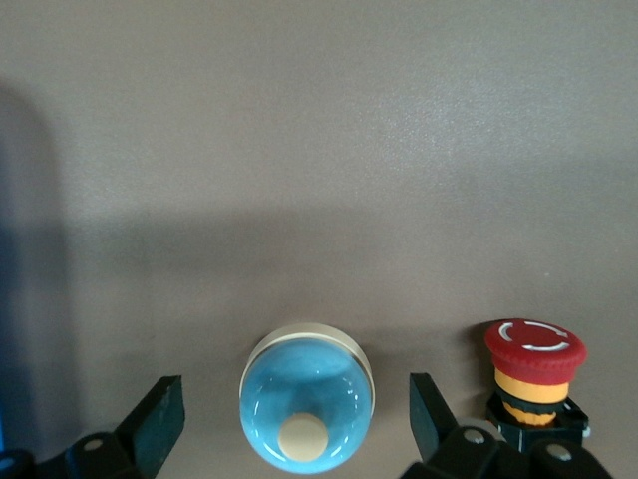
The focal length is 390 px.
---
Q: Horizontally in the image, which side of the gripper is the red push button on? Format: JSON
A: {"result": "right"}
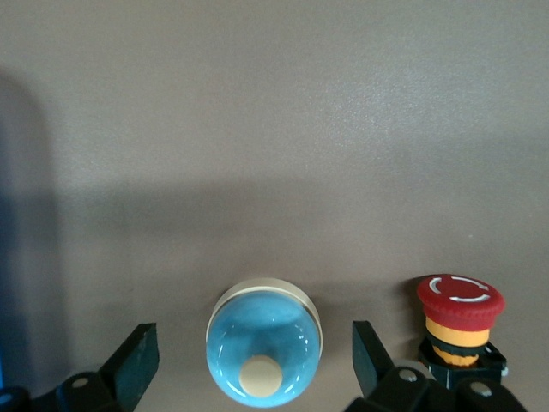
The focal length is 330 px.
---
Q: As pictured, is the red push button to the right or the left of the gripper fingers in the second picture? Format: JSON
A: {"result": "right"}
